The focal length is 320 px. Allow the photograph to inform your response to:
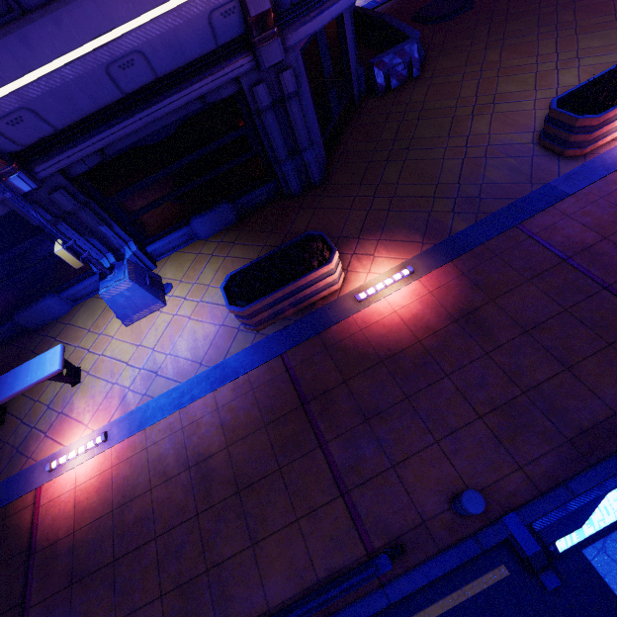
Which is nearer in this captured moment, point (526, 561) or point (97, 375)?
point (526, 561)

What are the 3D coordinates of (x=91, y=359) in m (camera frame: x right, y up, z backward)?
(-4.87, -1.14, -7.07)

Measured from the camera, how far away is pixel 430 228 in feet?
21.2

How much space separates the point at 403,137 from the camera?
8.32 metres

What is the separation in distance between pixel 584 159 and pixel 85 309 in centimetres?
1176

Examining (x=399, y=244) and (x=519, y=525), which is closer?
(x=519, y=525)

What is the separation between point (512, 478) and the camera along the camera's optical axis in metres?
3.99

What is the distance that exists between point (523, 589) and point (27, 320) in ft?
35.4

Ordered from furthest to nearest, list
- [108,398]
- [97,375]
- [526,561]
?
[97,375] → [108,398] → [526,561]

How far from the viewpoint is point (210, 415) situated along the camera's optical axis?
556 cm

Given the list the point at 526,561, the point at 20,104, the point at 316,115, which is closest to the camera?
the point at 526,561

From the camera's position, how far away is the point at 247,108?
6.76 meters

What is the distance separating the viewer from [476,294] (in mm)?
5431

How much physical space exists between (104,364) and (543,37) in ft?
47.7

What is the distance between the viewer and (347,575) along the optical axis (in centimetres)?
294

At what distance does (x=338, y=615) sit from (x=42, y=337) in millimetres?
8724

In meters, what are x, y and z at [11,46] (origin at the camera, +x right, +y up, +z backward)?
(-3.95, 3.48, -4.16)

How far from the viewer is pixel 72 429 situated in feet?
20.3

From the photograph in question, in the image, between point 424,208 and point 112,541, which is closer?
point 112,541

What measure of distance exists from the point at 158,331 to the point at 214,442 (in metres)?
2.97

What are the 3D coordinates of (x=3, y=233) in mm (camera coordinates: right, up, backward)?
(-6488, 1589, -6680)

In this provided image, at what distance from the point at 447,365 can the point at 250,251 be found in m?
4.95

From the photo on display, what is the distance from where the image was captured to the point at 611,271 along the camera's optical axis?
5.02m
